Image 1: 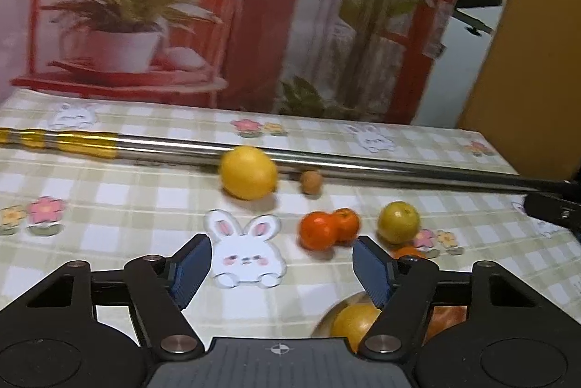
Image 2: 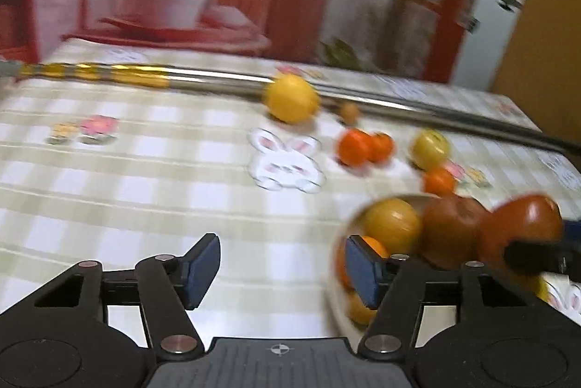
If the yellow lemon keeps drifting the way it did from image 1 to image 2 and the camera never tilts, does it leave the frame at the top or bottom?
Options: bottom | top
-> top
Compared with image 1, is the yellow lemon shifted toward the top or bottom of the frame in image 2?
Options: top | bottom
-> top
